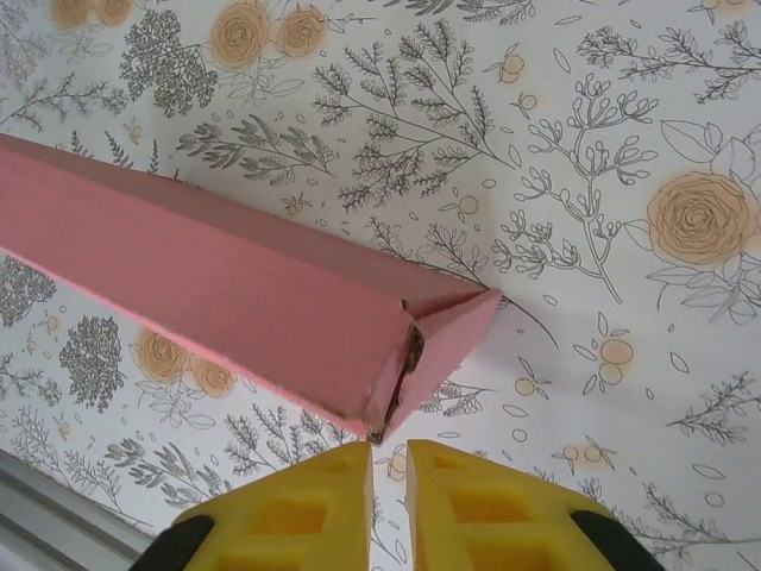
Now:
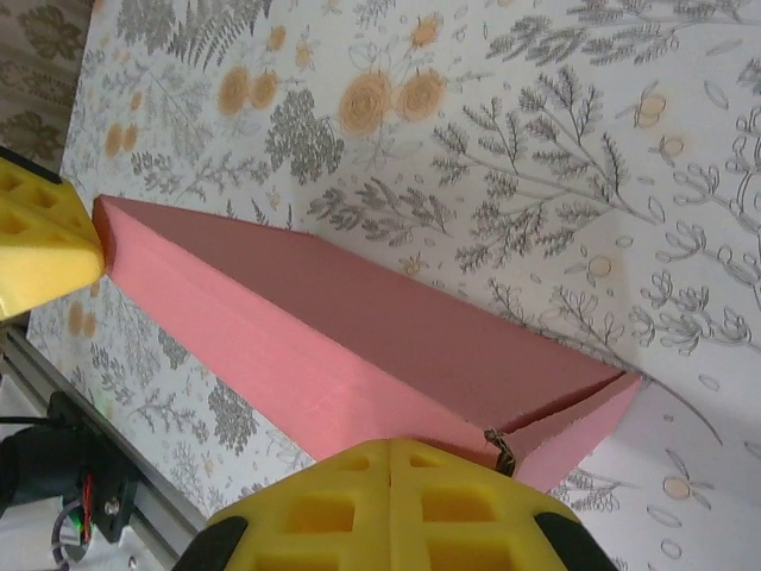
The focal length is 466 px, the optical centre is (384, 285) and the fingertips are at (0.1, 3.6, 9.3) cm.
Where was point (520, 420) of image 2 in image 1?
[423, 304]
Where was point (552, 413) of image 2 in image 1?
[443, 309]
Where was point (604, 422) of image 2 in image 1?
[475, 331]
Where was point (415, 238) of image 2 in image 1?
[297, 177]
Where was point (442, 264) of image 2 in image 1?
[325, 203]
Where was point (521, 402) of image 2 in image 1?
[421, 292]
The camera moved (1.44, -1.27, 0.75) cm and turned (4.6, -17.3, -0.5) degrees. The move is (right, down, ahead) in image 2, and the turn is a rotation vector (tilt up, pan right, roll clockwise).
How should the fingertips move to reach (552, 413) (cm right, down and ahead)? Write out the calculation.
In image 1: (443, 309)
Lens distortion: small
Corrected for the turn = (443, 309) rotated by (-4.6, 17.3, 0.5) degrees = (597, 352)
Disparity in y = 352 - 413 = -61 px
Pixels from centre = 352 - 285 = 67 px
Depth = (focal length × move down - pixels from centre × move ahead) / disparity = (466 × (-1.27) - 67 × 0.75) / (-61) = (-591.82 - 50.25) / (-61) = -642.07 / (-61) = 10.5 cm
Right of the camera = (x - centre x) × depth / focal length = (552 - 384) × 10.5 / 466 = 3.8 cm
Down from the camera = (y - centre y) × depth / focal length = (413 - 285) × 10.5 / 466 = 2.9 cm
From the fingertips = (right, down, depth) - fingertips = (3.8, 2.9, 10.5) - (0.1, 3.6, 9.3) = (3.7, -0.7, 1.2) cm
Would the fingertips close on that exact spot? maybe
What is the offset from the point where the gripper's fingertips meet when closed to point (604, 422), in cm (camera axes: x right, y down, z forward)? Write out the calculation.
In image 1: (475, 331)
Lens distortion: small
Corrected for the turn = (475, 331) rotated by (-4.6, 17.3, 0.5) degrees = (637, 379)
Disparity in y = 379 - 422 = -43 px
Pixels from centre = 379 - 285 = 94 px
Depth = (focal length × move down - pixels from centre × move ahead) / disparity = (466 × (-1.27) - 94 × 0.75) / (-43) = (-591.82 - 70.5) / (-43) = -662.32 / (-43) = 15.4 cm
Right of the camera = (x - centre x) × depth / focal length = (604 - 384) × 15.4 / 466 = 7.3 cm
Down from the camera = (y - centre y) × depth / focal length = (422 - 285) × 15.4 / 466 = 4.5 cm
From the fingertips = (right, down, depth) - fingertips = (7.3, 4.5, 15.4) - (0.1, 3.6, 9.3) = (7.2, 0.9, 6.1) cm
Would the fingertips close on that exact spot? no
